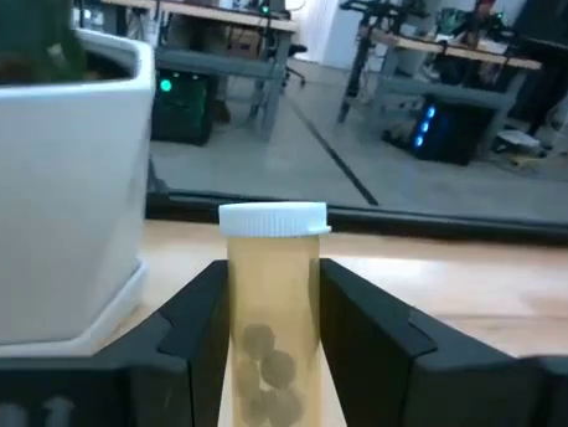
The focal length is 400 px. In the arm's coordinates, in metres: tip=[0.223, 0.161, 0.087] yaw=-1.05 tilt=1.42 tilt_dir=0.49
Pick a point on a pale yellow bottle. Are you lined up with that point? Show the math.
Pale yellow bottle: pixel (272, 232)
Where the gripper would land if lowered straight down: (270, 277)
Offset right in the image ≈ -0.005 m
Offset up in the image ≈ -0.009 m (measured in the arm's xy plane; from this camera angle, the point appears above the landing spot)
Image right, in the arm's axes = (cos(yaw), sin(yaw)) = (cos(-1.05), sin(-1.05)) = (0.498, -0.867)
Image up, in the arm's axes = (-sin(yaw), cos(yaw)) = (0.867, 0.498)
Move = offset right * image right + offset up * image up = -0.005 * (0.498, -0.867) + (-0.009) * (0.867, 0.498) = (-0.010, 0.000) m
Target = tip + move = (0.223, 0.161) + (-0.010, 0.000) = (0.213, 0.161) m
Length of the move = sqrt((-0.010)^2 + 0.000^2) = 0.010 m
Lined up (within 0.02 m)? 0.010 < 0.02, so yes
